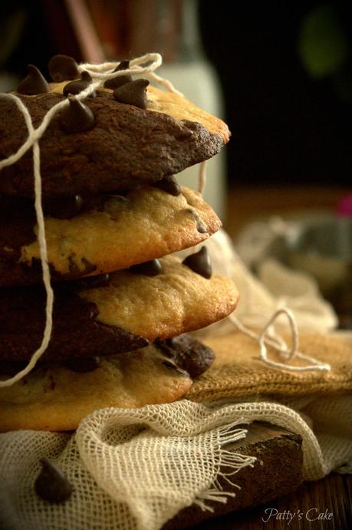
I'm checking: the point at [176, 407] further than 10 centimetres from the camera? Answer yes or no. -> Yes
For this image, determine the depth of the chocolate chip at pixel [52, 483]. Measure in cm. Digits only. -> 26.7
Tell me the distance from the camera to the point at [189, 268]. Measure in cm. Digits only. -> 30.7
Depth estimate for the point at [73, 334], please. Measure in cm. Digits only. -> 28.1
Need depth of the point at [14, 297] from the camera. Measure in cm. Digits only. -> 28.8
